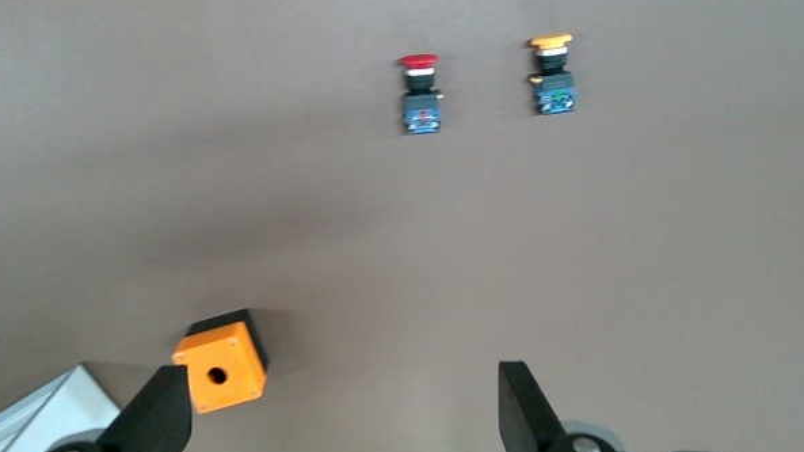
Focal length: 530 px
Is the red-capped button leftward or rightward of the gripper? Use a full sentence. To line up with the red-capped button, the gripper must shift right.
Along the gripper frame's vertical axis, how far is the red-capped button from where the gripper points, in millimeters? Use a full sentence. The up/down move of the end effector in its own frame that lines it up with the red-capped button is 137 millimeters up.
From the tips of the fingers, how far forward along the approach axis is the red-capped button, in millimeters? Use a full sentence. Along the tool axis, the red-capped button sits beyond the tool tip by 375 millimeters.
